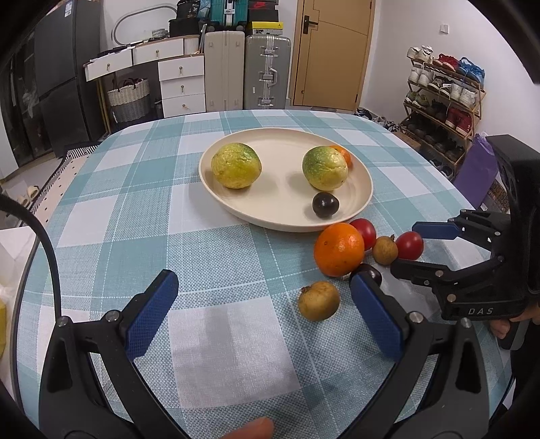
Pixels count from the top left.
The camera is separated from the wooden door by 177.1 cm.
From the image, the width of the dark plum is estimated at 2.9 cm.
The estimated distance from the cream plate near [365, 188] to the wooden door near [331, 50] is 246.3 cm.
